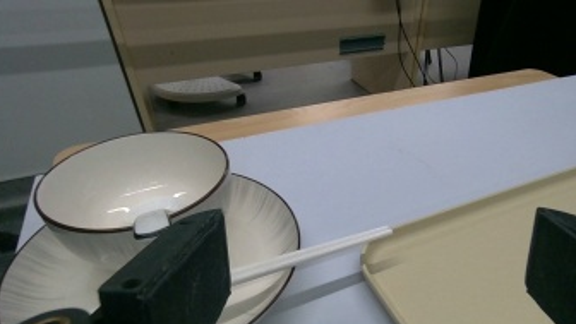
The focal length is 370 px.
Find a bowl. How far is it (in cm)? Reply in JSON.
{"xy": [143, 179], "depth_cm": 28.4}
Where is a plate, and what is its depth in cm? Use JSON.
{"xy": [50, 282], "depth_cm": 24.5}
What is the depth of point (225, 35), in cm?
127.8
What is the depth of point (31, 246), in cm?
24.9
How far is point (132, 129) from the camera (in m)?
1.277
